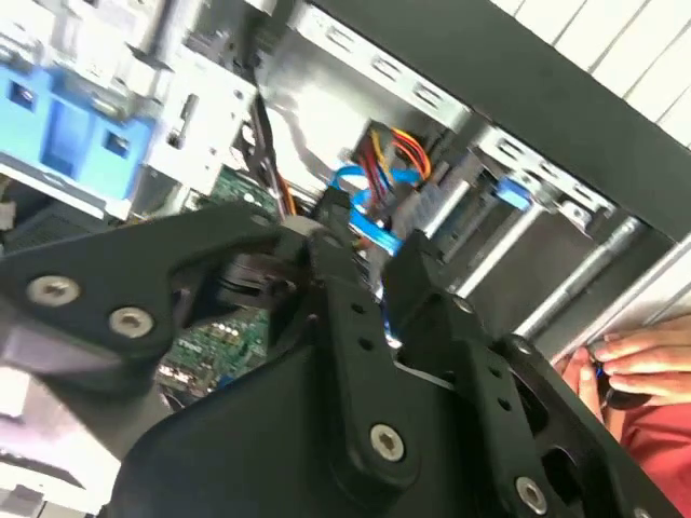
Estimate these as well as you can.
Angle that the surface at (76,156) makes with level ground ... 26°
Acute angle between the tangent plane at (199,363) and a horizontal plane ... 4°
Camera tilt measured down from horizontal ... 61°
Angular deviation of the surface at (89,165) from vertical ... 88°
